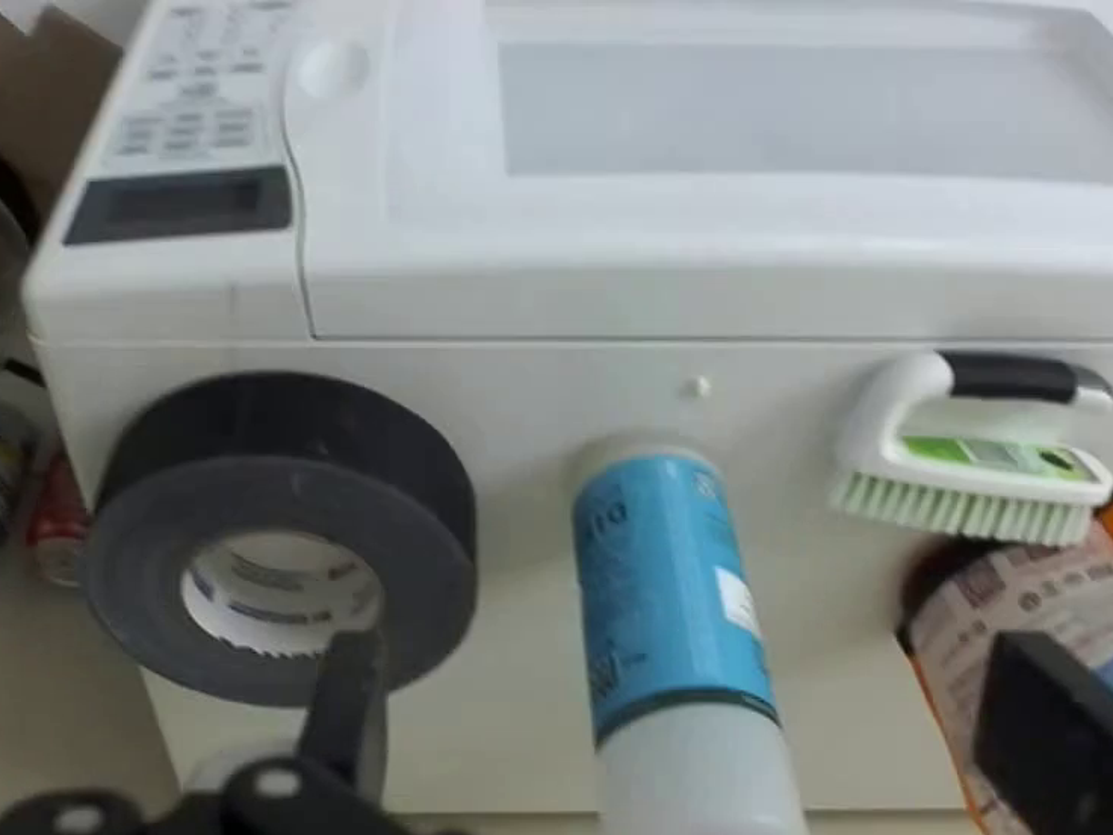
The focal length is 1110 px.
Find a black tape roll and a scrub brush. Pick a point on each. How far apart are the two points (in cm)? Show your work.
Black tape roll: pixel (269, 459), depth ≈ 37.9 cm
Scrub brush: pixel (962, 466), depth ≈ 41.2 cm
Gap across the image ≈ 25.1 cm
Depth gap = 41.2 - 37.9 = 3.3 cm
Distance = √(gap across the image² + depth gap²) = √(25.1² + 3.3²) = 25.3 cm
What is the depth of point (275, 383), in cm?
40.2
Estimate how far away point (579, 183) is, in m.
0.412
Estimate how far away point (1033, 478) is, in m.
0.413
